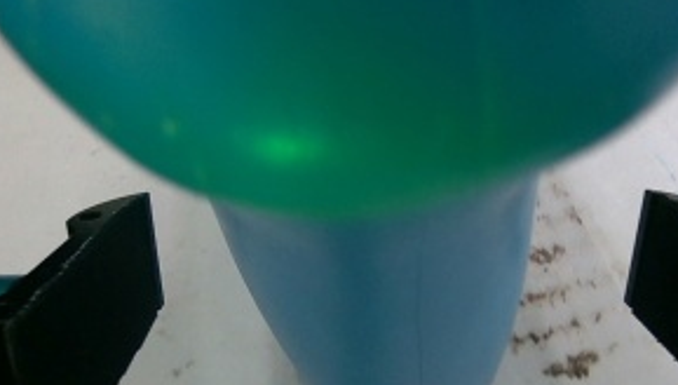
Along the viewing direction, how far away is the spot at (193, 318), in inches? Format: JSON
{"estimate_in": 6.7}
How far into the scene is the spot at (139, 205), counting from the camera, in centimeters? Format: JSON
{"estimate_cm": 9.4}
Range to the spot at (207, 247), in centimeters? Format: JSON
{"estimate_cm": 18.3}
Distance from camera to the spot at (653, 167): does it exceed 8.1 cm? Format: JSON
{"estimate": true}
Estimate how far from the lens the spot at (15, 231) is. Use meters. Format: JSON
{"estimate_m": 0.195}
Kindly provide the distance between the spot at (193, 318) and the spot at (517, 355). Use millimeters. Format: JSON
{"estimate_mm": 103}
